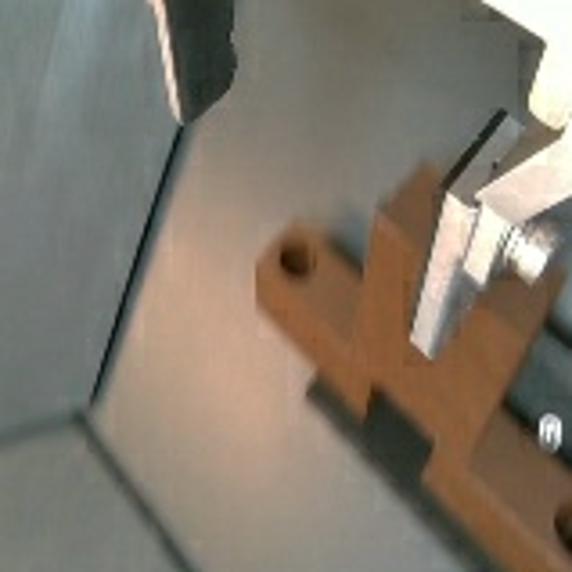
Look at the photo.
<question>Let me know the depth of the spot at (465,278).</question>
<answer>approx. 4.5 in</answer>
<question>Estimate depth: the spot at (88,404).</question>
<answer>approx. 16.4 in</answer>
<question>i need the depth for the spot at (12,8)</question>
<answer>approx. 12.5 in</answer>
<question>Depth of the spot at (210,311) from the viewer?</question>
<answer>approx. 14.0 in</answer>
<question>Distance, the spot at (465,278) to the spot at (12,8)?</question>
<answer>approx. 11.9 in</answer>
